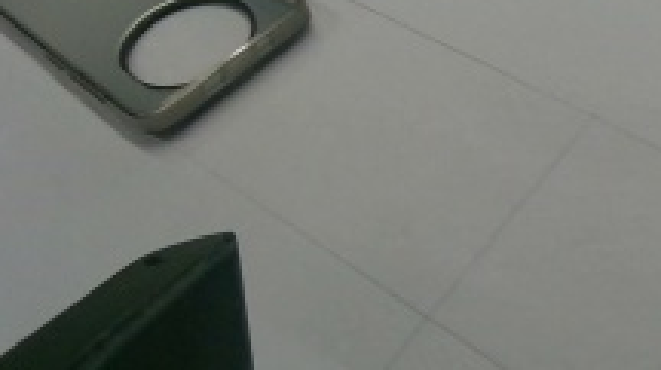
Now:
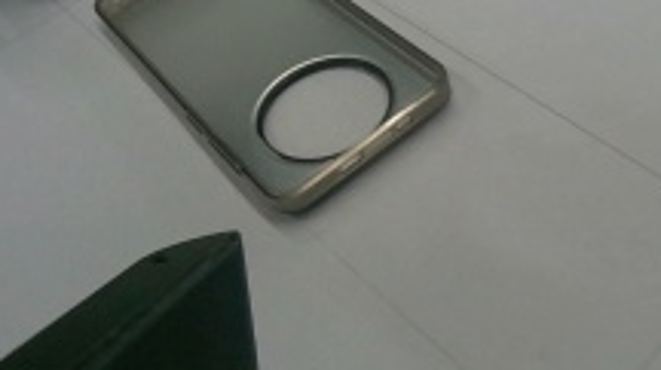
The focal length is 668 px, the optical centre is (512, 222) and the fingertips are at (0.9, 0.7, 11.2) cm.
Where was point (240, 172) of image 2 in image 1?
[103, 100]
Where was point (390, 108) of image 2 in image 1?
[252, 35]
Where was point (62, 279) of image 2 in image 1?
out of view
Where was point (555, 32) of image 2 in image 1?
out of view
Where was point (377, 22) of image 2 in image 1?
out of view
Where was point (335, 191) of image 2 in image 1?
[202, 111]
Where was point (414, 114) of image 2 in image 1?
[274, 35]
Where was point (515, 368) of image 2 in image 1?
[380, 245]
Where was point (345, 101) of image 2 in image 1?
[208, 34]
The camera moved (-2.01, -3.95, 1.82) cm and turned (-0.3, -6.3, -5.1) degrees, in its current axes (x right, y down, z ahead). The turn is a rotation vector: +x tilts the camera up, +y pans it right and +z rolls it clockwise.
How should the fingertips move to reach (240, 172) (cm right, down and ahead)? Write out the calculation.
Match in image 1: (103, 100)
Lens distortion: small
Without the rotation = (103, 100) rotated by (0.3, 6.3, 5.1) degrees = (209, 73)
Disparity in y = 73 − 172 = -99 px
Pixels from centre = 73 − 222 = -149 px
Depth = (focal length × move down − pixels from centre × move ahead) / disparity = (668 × (-3.95) − (-149) × 1.82) / (-99) = (-2638.6 − (-271.18)) / (-99) = -2367.42 / (-99) = 23.9 cm
Right of the camera = (x − centre x) × depth / focal length = (240 − 512) × 23.9 / 668 = -9.7 cm
Down from the camera = (y − centre y) × depth / focal length = (172 − 222) × 23.9 / 668 = -1.8 cm
From the fingertips = (right, down, depth) − fingertips = (-9.7, -1.8, 23.9) − (0.9, 0.7, 11.2) = (-10.6, -2.5, 12.7) cm
Between the fingers? no
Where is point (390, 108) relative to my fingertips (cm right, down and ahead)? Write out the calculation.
Match in image 1: (252, 35)
Lens distortion: small
Without the rotation = (252, 35) rotated by (0.3, 6.3, 5.1) degrees = (350, 19)
Disparity in y = 19 − 108 = -89 px
Pixels from centre = 19 − 222 = -203 px
Depth = (focal length × move down − pixels from centre × move ahead) / disparity = (668 × (-3.95) − (-203) × 1.82) / (-89) = (-2638.6 − (-369.46)) / (-89) = -2269.14 / (-89) = 25.5 cm
Right of the camera = (x − centre x) × depth / focal length = (390 − 512) × 25.5 / 668 = -4.7 cm
Down from the camera = (y − centre y) × depth / focal length = (108 − 222) × 25.5 / 668 = -4.4 cm
From the fingertips = (right, down, depth) − fingertips = (-4.7, -4.4, 25.5) − (0.9, 0.7, 11.2) = (-5.6, -5.1, 14.3) cm
Between the fingers? no
